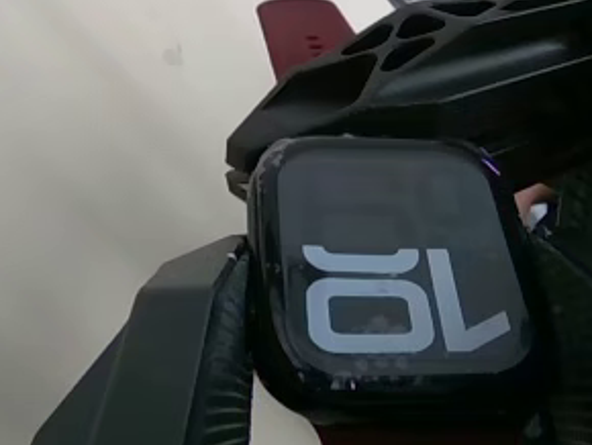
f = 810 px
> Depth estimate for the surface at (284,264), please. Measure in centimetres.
9.1 cm or so.
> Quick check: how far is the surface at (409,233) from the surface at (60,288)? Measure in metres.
That's roughly 0.123 m.
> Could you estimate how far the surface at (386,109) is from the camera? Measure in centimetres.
The depth is 10.8 cm.
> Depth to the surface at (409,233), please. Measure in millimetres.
About 95 mm.
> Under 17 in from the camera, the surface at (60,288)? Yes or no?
yes
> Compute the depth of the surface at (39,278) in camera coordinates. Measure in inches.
The depth is 7.5 in.
